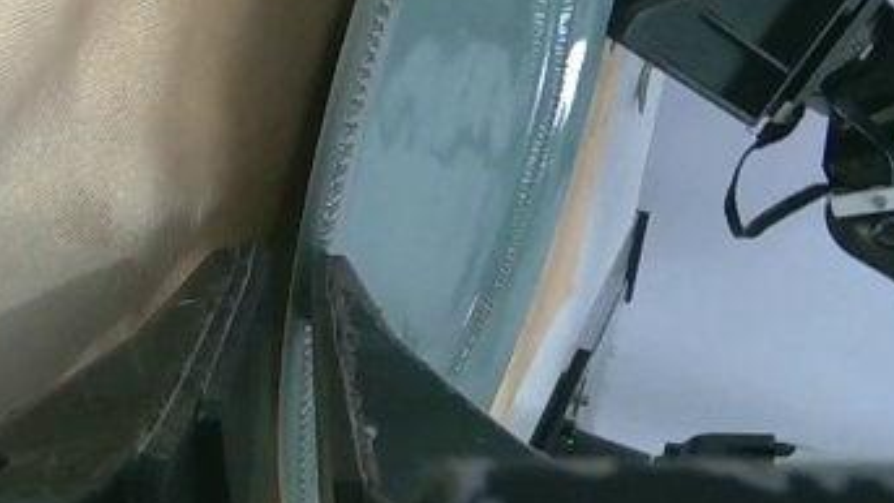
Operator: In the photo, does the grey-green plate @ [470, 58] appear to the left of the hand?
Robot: Nope.
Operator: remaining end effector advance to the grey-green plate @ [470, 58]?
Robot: About 0.092 m along the axis.
